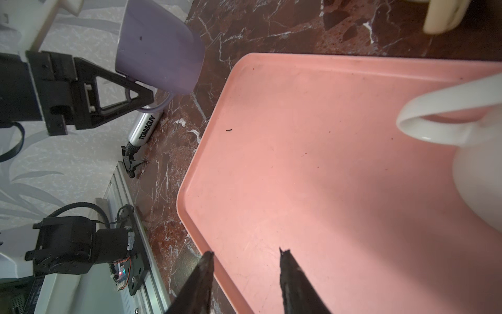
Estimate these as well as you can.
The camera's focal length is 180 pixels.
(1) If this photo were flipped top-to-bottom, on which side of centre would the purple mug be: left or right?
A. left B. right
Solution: A. left
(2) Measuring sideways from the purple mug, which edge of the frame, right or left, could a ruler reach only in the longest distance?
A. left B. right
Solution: B. right
